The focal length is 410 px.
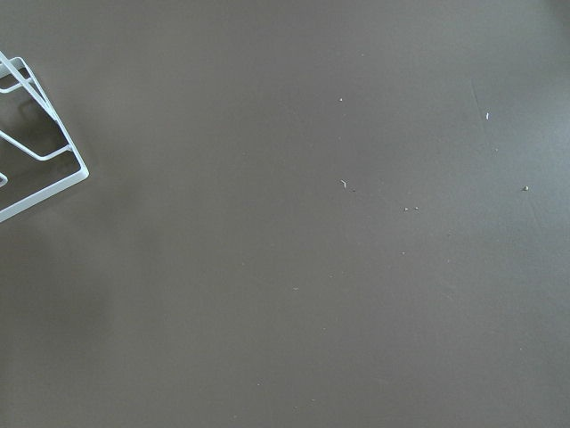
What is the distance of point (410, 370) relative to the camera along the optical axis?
13.34 inches

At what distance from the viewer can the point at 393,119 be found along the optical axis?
40.1cm

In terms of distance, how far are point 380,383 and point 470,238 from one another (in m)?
0.152

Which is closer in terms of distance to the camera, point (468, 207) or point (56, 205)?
point (56, 205)

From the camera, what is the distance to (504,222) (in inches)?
15.02

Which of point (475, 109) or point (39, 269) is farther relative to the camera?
point (475, 109)

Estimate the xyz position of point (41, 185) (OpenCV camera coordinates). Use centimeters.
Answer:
(-20.8, -2.7, 35.3)

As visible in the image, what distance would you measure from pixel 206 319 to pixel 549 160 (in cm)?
35.6

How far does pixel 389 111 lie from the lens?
0.403 m

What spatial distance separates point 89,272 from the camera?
338 mm

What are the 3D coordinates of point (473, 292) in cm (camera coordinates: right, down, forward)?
(16.4, 6.7, 36.1)

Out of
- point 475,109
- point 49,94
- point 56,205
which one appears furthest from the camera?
point 475,109

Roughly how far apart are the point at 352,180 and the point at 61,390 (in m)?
0.292

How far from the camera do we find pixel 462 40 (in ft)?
1.424

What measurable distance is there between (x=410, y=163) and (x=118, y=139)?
0.268 m

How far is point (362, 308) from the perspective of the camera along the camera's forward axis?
1.146 ft

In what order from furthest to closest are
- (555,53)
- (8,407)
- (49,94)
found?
(555,53) → (49,94) → (8,407)

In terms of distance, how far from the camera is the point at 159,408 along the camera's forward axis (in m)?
0.315

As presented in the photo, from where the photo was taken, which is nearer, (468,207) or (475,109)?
(468,207)

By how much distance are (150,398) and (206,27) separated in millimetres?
342

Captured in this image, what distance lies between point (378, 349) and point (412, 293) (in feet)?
0.184

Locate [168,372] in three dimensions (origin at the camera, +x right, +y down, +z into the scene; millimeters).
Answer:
(-91, 121, 323)

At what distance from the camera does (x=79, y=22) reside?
1.317 ft
